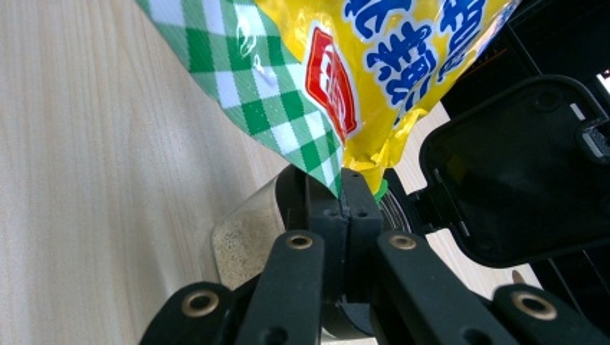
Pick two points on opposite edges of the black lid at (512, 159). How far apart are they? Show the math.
True size ≈ 7.5 cm
Opposite edges: (497, 96), (536, 258)
Apparent size = √((536 − 497)² + (258 − 96)²) = 167 px
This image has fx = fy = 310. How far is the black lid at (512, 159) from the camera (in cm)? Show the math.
Distance from the camera = focal length × true size / apparent size = 310 × 7.5 / 167 = 13.9 cm
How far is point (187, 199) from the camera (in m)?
0.174
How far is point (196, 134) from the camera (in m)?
0.197
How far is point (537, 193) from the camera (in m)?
0.135
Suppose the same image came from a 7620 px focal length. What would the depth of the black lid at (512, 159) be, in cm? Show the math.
Distance from the camera = focal length × true size / apparent size = 7620 × 7.5 / 167 = 342.2 cm
